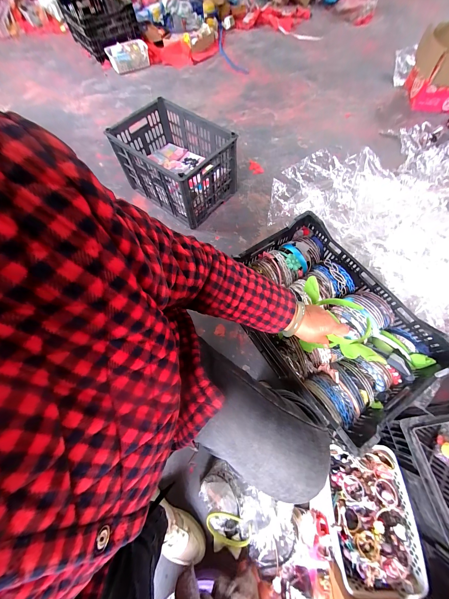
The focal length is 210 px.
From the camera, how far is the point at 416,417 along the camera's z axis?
1.797 ft

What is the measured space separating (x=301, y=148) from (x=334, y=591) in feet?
5.768

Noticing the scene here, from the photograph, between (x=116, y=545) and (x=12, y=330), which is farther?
(x=116, y=545)

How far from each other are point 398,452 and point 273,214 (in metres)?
0.982

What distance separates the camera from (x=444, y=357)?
1.905ft

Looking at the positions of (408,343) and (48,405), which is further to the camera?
(408,343)

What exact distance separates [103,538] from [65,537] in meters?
0.053

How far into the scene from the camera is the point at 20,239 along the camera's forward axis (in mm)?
119

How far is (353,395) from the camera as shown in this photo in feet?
1.853

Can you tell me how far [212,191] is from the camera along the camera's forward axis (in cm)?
100.0

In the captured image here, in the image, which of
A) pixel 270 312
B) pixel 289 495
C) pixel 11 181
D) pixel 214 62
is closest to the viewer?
pixel 11 181

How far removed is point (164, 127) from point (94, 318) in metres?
1.337

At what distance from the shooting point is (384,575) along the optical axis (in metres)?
0.495

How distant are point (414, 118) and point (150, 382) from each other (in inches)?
77.99

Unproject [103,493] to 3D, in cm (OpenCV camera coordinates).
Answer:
(-9.8, 15.7, 17.3)

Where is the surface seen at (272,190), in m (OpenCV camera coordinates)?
(0.244, -0.551, 1.076)

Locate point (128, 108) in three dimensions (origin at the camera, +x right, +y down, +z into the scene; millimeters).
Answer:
(-716, -1419, 1587)

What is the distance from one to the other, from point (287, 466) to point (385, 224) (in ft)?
3.068

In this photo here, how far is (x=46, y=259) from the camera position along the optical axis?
12.7cm

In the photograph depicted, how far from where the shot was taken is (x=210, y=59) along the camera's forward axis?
175.4 cm

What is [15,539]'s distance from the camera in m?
0.128

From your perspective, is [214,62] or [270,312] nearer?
[270,312]

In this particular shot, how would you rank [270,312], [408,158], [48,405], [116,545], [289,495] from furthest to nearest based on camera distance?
1. [408,158]
2. [270,312]
3. [289,495]
4. [116,545]
5. [48,405]
